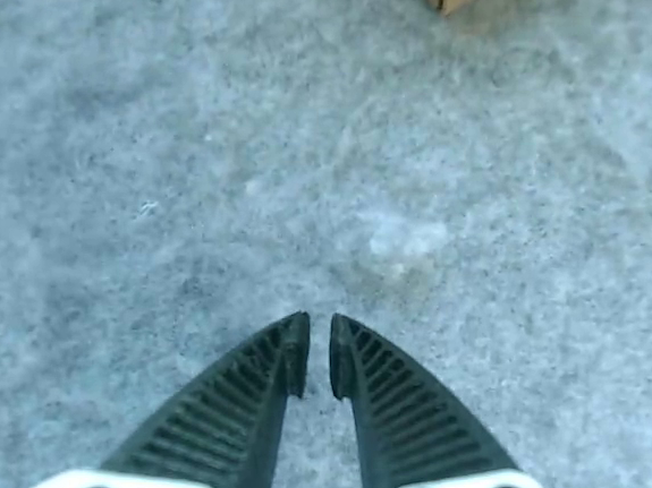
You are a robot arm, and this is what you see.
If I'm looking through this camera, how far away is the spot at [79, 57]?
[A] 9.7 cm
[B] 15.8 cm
B
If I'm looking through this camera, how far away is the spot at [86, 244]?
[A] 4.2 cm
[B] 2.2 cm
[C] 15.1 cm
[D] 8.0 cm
C
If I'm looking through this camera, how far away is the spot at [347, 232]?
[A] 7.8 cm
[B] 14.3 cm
B
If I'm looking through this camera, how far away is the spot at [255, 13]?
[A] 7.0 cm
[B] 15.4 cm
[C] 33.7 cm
B
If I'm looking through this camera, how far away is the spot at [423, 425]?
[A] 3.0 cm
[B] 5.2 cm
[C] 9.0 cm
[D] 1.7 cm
C
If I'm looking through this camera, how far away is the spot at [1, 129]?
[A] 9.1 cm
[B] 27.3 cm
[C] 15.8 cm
C
